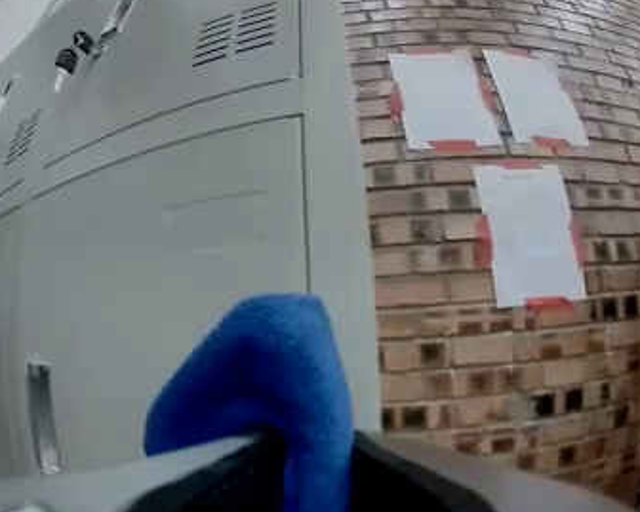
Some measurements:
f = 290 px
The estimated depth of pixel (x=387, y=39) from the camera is 68.6 centimetres.
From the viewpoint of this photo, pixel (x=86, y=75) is 23.3 centimetres away.
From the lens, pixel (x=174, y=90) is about 19.0 centimetres away.
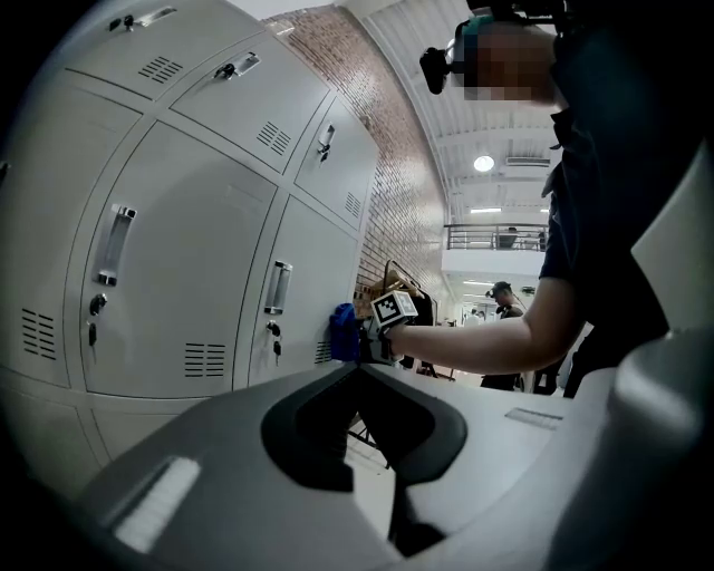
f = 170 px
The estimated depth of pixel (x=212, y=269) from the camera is 21.9 centimetres.
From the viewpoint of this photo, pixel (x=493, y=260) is 367.9 centimetres away.
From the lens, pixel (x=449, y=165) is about 365.4 centimetres away.
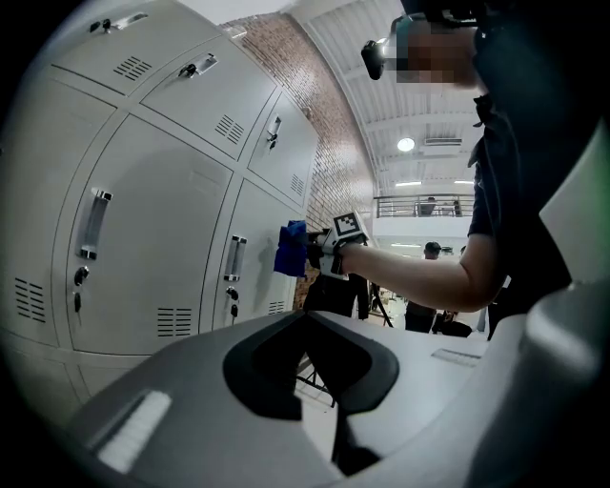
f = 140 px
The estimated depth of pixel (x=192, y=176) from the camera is 22.6 centimetres.
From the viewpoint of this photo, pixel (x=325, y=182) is 169.7 centimetres away.
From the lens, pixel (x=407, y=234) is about 393.3 centimetres away.
